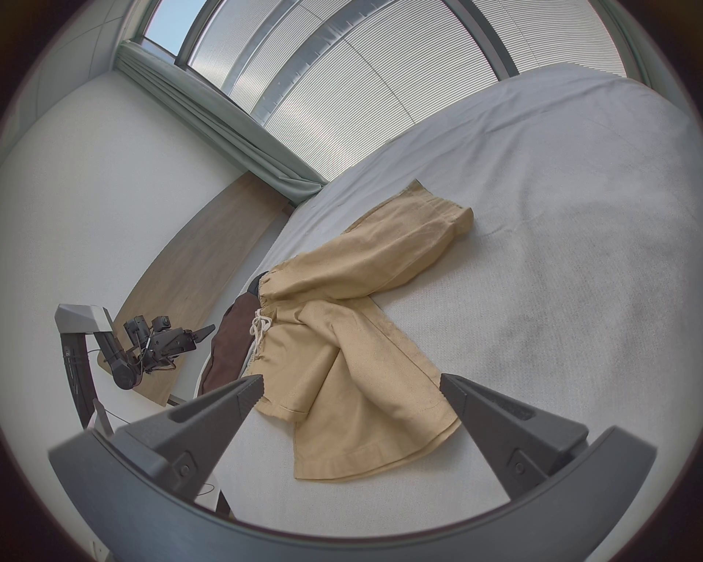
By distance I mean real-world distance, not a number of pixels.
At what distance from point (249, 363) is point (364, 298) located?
12.80 inches

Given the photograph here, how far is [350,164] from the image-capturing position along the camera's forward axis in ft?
3.727

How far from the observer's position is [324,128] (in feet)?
3.143

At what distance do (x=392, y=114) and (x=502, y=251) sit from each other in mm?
1138

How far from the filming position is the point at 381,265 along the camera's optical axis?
21.8 cm

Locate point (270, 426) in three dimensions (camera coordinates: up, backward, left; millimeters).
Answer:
(-215, -227, 119)

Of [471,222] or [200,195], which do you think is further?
[200,195]

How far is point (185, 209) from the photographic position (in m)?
0.844

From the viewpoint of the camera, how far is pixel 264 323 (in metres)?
0.392

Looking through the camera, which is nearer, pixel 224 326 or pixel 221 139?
pixel 224 326

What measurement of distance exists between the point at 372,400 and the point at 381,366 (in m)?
0.028

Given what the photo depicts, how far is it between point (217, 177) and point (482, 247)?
58.28 inches

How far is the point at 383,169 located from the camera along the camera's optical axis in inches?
21.95

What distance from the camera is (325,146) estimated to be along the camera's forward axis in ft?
3.460

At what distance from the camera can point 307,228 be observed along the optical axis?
719mm

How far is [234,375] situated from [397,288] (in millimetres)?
433

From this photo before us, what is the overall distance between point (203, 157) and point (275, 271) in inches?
48.32

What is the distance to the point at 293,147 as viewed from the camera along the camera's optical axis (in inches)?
42.50

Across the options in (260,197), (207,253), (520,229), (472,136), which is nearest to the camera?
(520,229)

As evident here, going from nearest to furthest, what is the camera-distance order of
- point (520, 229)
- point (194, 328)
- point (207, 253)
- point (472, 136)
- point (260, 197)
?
point (520, 229) < point (472, 136) < point (194, 328) < point (207, 253) < point (260, 197)

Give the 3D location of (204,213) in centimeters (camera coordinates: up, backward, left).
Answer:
(39.7, -90.6, 85.7)

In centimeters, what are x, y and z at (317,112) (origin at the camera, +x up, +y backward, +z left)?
(100.0, -88.5, 19.5)

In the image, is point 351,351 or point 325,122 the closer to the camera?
point 351,351
